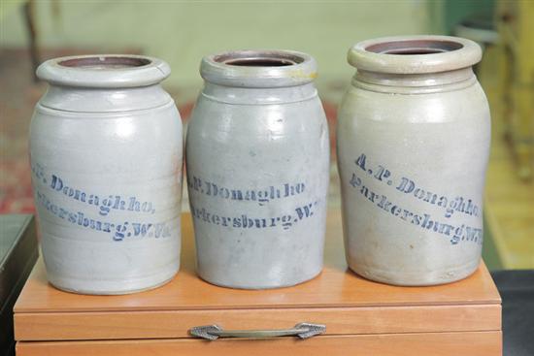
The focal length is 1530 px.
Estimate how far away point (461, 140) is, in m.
1.46
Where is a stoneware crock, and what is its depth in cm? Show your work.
Position in the image: (413, 160)
Edge pixels: (411, 284), (415, 36)
Size in the image = √((415 − 411)² + (284 − 36)²) = 248 px
Actual size ≈ 24.0 cm
Distance from the camera = focal length × actual size / size in the image = 1530 × 24.0 / 248 = 148.1 cm
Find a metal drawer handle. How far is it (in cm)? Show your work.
Position in the image: (257, 333)
Edge pixels: (189, 333), (325, 330)
Size in the image = √((325 − 189)² + (333 − 330)²) = 136 px
Actual size ≈ 13.0 cm
Distance from the camera = focal length × actual size / size in the image = 1530 × 13.0 / 136 = 146.2 cm
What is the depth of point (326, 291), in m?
1.50
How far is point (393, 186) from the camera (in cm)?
147.8
